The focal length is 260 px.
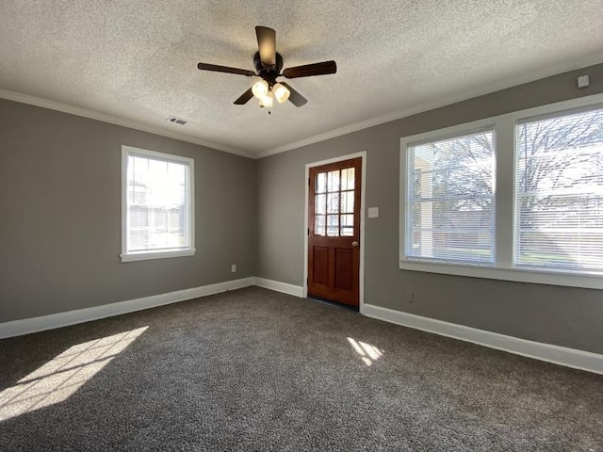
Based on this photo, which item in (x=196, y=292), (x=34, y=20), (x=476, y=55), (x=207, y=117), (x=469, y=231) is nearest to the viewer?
(x=34, y=20)

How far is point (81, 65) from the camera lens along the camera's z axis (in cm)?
230

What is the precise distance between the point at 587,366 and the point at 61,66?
5.16m

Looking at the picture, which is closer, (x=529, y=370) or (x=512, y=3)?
(x=512, y=3)

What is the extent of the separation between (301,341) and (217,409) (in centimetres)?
116

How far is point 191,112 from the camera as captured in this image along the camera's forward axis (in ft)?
10.6

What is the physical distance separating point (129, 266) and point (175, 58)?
2.71 metres

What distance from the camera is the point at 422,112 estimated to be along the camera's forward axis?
3098 mm

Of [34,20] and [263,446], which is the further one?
[34,20]

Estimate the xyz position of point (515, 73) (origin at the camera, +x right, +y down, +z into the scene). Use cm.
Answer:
(197, -140, 242)

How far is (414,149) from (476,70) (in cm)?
98

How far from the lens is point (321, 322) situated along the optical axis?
326 centimetres

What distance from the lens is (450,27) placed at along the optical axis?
6.10 ft

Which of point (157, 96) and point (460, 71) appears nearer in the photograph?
point (460, 71)

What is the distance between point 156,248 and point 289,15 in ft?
11.2

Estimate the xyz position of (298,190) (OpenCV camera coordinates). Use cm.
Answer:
(-6, -60, 445)

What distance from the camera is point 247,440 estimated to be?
1.46 m

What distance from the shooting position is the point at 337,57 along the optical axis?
2182 millimetres

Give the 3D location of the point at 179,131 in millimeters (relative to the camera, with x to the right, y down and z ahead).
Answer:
(-1804, -1400, 3895)

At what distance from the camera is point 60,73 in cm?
242

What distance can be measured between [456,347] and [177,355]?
2668 mm

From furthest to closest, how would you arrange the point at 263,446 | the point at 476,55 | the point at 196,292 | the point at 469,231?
the point at 196,292 → the point at 469,231 → the point at 476,55 → the point at 263,446

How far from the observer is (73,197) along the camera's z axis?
124 inches
